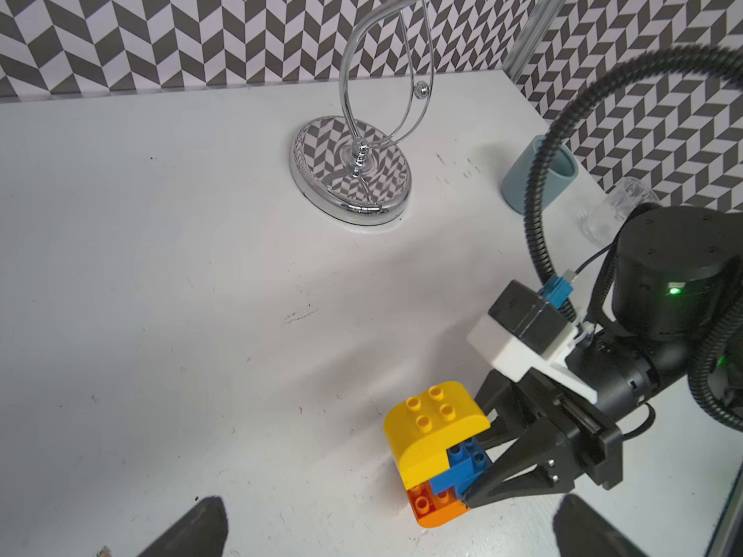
How long does the yellow brick at pixel (x=439, y=419) measure from end to end?
a) 0.098 m
b) 0.060 m
c) 0.037 m
d) 0.023 m
b)
